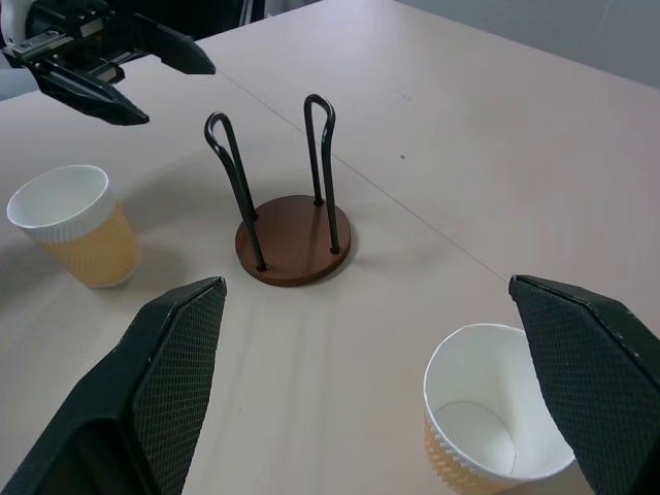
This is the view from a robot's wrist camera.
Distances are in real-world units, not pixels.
[INFO] the point at x=400, y=368 / the point at x=623, y=407 distance: 228 mm.
[INFO] depth reading for the point at x=410, y=41: 642 mm.
[INFO] estimated depth of the point at x=604, y=402: 69 mm.
[INFO] sensor-to-point at x=599, y=343 distance: 70 mm.
[INFO] the point at x=267, y=368 depth: 291 mm.
[INFO] depth at the point at x=554, y=321: 83 mm.
